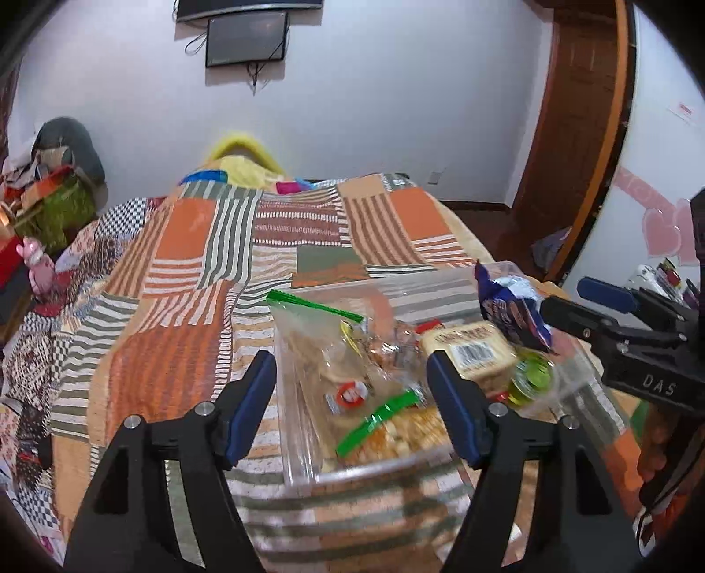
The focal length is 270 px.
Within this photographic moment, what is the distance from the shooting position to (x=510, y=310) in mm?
194

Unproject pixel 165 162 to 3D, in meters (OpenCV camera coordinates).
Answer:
(-1.016, -0.664, 1.097)

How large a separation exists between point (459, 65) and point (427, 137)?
0.56 metres

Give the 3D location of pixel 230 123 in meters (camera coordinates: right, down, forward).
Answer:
(-0.632, -0.833, 1.110)

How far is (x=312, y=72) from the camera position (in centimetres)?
105.3

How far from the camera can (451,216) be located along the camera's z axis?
1.924 feet

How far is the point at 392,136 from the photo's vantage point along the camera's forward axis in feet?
4.70

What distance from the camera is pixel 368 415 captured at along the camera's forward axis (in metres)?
0.14

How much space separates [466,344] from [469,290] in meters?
0.16

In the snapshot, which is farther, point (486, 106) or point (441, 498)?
point (486, 106)

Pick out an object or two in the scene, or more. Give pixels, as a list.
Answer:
- wooden door (573, 115)
- clear cookie bag (348, 375)

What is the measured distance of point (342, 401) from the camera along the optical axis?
0.13 metres

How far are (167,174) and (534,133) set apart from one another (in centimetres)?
253.0

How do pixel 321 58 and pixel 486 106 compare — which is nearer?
pixel 321 58

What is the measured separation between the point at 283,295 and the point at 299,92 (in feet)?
4.56

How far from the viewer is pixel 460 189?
72.65 inches

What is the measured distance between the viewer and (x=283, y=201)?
59.8cm

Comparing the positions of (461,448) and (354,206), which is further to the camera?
(354,206)
